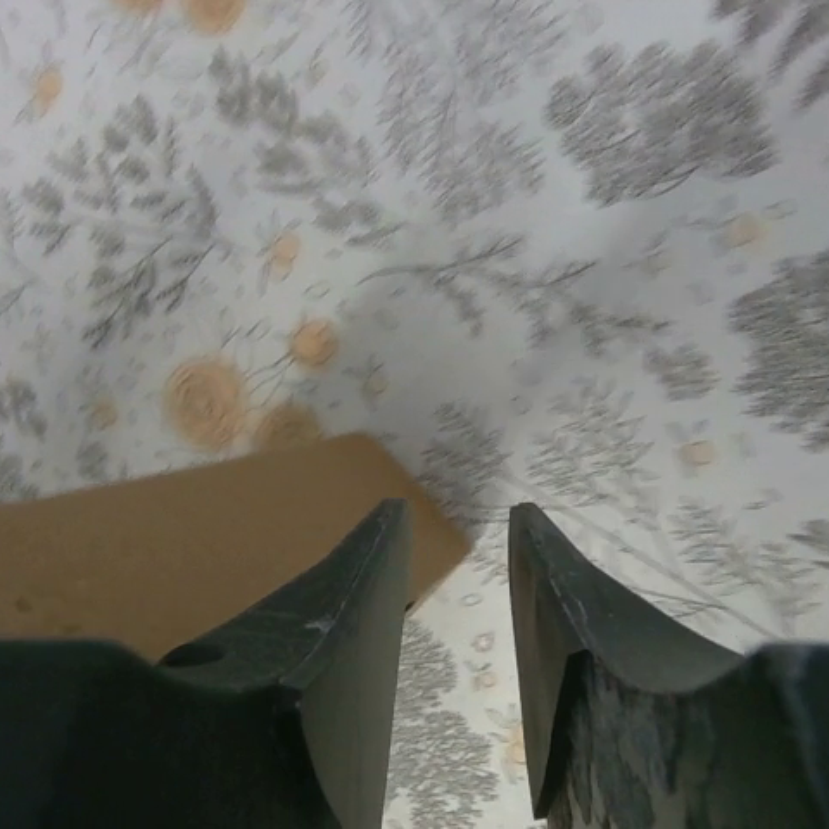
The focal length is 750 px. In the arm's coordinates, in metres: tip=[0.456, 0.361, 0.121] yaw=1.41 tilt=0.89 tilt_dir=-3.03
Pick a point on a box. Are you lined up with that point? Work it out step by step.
Box: at (126, 562)
Going straight down, the gripper lands at: (564, 466)
Gap right in the picture ~ -0.059 m
Gap up in the picture ~ -0.009 m
Picture right, in the arm's axes = (cos(yaw), sin(yaw)) = (cos(1.41), sin(1.41)) = (0.160, 0.987)
Picture up, in the arm's axes = (-sin(yaw), cos(yaw)) = (-0.987, 0.160)
Move = gap right * picture right + gap up * picture up = -0.059 * (0.160, 0.987) + (-0.009) * (-0.987, 0.160) = (-0.001, -0.060) m
New position = tip + move = (0.456, 0.361) + (-0.001, -0.060) = (0.455, 0.301) m
Length of the move = sqrt((-0.001)**2 + (-0.060)**2) = 0.060 m
Lined up (within 0.02 m)? 0.060 >= 0.02, so no
